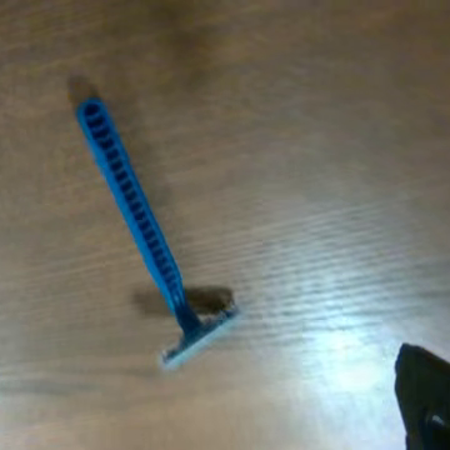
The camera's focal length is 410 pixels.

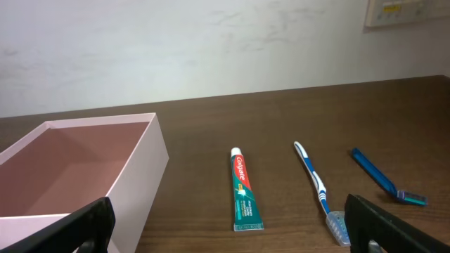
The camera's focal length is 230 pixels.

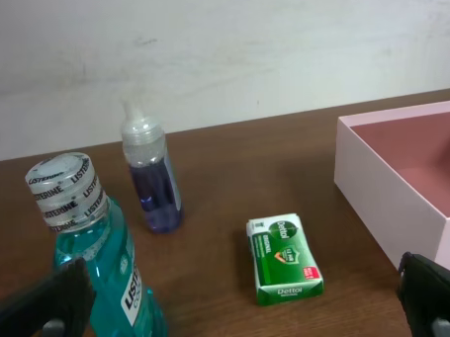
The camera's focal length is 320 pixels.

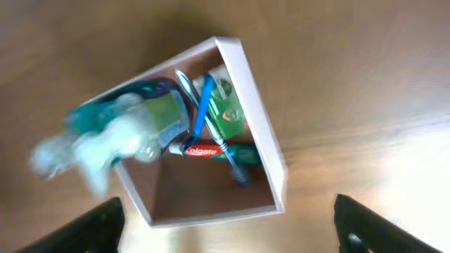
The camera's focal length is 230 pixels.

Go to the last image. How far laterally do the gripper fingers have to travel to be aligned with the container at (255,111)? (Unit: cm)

3.3 centimetres right.

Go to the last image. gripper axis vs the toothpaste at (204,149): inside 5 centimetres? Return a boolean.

false

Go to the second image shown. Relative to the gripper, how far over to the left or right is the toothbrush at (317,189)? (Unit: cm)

It's 12.3 centimetres right.

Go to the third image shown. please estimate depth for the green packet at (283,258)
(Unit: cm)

Estimated at 28.5 centimetres.

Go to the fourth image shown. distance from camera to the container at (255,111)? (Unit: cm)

Close to 24.4 centimetres.

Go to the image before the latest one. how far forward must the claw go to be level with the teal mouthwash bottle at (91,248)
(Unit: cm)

Approximately 5.9 centimetres.

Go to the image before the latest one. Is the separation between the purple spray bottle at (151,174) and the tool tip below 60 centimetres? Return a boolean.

true

